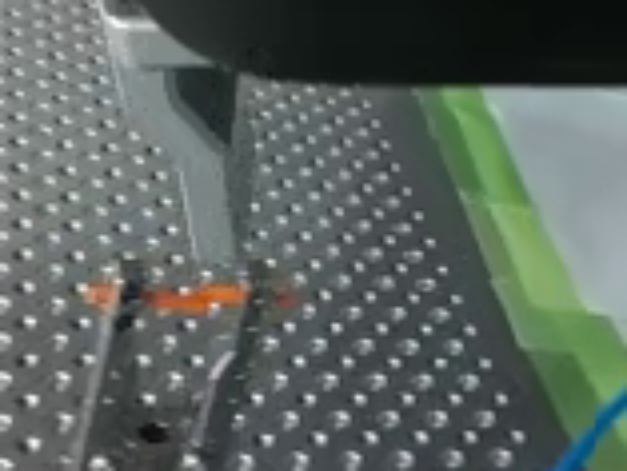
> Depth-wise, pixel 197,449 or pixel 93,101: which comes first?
Pixel 197,449
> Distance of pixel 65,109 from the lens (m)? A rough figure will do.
Roughly 0.58m
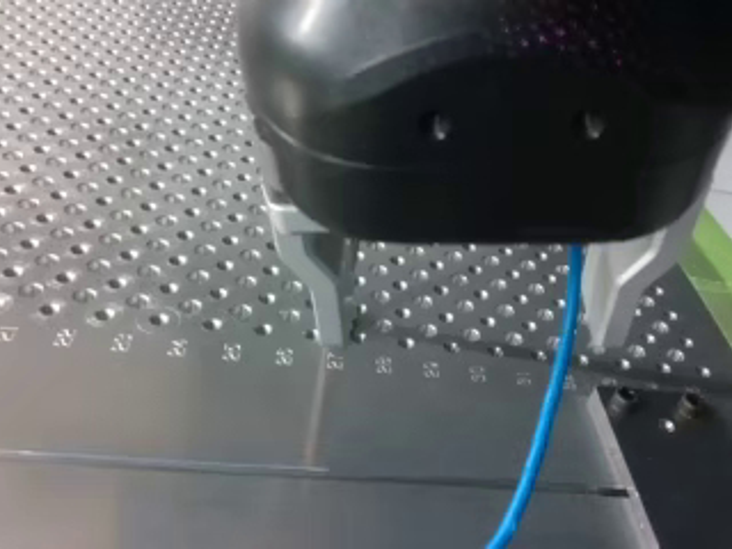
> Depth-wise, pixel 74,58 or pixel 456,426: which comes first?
Pixel 456,426
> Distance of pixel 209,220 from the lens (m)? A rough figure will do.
Roughly 0.34m
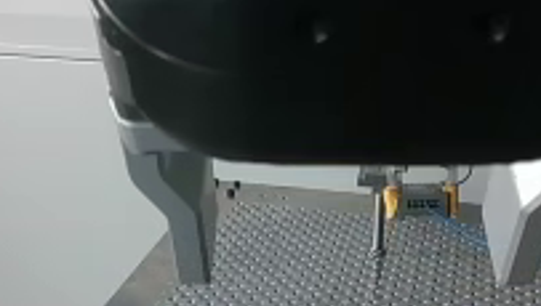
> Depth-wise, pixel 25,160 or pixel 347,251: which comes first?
Pixel 347,251
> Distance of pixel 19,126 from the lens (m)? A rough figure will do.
Roughly 1.72m
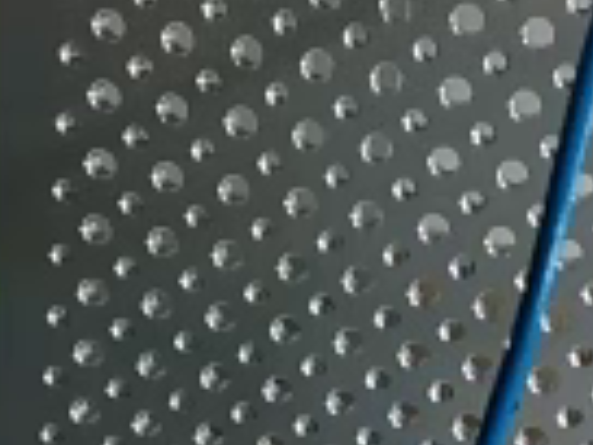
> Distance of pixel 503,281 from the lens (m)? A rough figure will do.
Roughly 0.38m
